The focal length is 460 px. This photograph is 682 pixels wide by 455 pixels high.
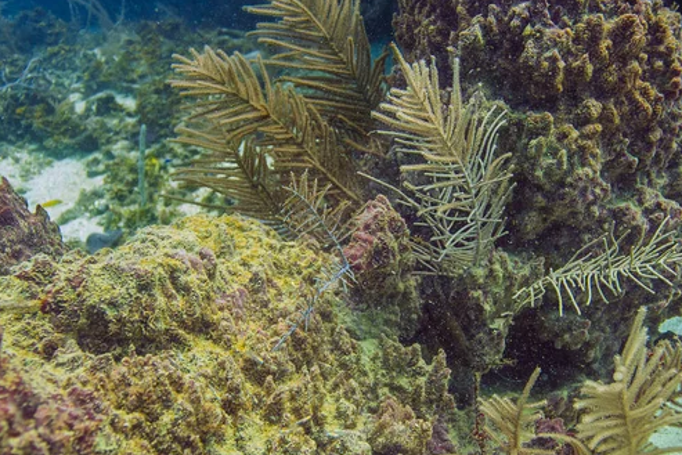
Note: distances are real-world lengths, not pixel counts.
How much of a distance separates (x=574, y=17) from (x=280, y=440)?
8.77 feet

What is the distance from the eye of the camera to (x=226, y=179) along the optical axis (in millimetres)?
3346

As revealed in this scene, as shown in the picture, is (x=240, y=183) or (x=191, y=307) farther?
(x=240, y=183)

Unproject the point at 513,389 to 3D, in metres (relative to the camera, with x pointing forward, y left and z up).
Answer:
(3.13, -1.17, -1.10)

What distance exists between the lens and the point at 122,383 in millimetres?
1548

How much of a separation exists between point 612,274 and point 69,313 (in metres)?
2.61

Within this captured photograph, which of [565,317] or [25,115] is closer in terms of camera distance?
[565,317]

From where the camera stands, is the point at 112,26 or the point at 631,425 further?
the point at 112,26

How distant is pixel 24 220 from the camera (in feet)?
10.1

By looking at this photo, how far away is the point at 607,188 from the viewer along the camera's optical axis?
8.93ft

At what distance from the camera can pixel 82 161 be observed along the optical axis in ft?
26.4

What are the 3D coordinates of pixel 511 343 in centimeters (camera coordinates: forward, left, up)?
(329, -121, -83)

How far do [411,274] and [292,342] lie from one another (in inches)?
38.2

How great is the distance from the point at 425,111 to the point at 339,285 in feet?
3.44

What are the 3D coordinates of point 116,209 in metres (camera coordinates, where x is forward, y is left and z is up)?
(6.28, 2.99, 0.24)

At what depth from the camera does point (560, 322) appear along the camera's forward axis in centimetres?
289

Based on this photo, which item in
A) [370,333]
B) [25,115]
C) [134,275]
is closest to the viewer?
[134,275]

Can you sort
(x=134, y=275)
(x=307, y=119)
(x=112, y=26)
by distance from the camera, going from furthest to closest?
(x=112, y=26), (x=307, y=119), (x=134, y=275)

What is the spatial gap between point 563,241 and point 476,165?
919 millimetres

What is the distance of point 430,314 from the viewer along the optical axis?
298cm

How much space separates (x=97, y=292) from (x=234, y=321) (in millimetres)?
553

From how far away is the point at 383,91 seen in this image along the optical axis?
3727 mm

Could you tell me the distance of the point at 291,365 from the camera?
79.5 inches
